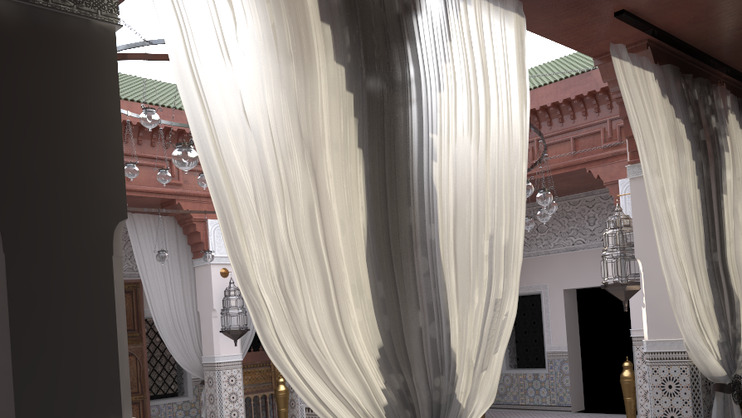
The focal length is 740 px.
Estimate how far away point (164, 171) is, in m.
4.063
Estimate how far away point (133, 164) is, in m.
3.872
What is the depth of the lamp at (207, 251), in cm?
504.1
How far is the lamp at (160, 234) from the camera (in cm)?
485.4
